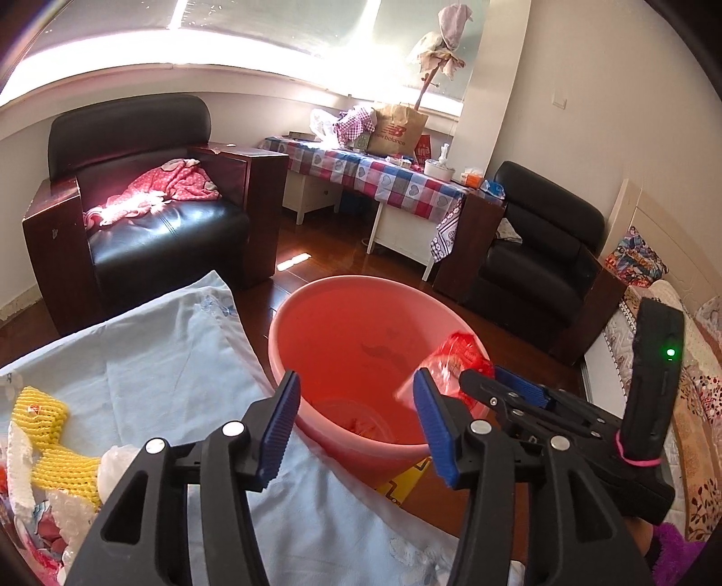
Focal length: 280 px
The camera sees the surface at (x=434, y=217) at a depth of 124.6 centimeters.
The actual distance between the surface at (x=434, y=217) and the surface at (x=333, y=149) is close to 69.7 centimeters.
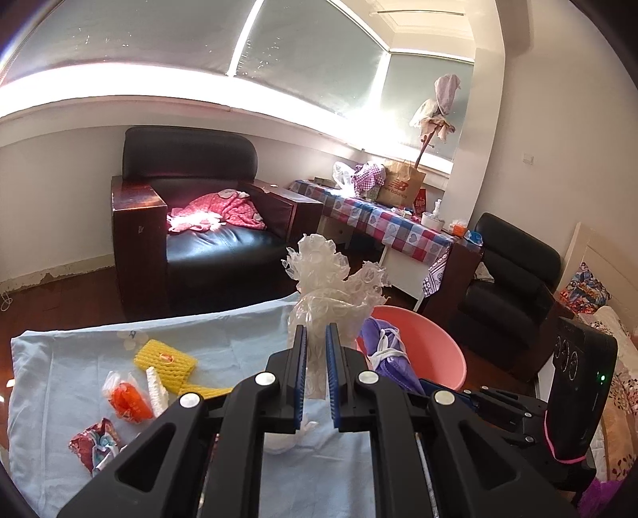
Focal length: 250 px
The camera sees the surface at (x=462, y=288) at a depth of 121.1 centimeters.
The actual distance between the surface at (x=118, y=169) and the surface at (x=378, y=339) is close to 140.1 centimeters.
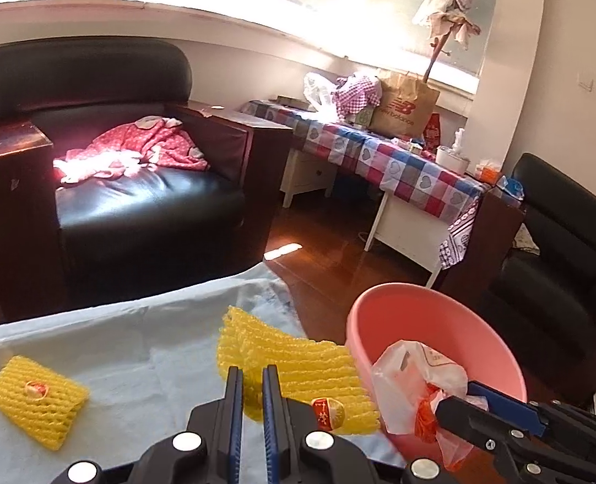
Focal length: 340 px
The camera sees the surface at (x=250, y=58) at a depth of 161.8 centimeters.
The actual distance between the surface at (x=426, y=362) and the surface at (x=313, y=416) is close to 10.9 centimeters.
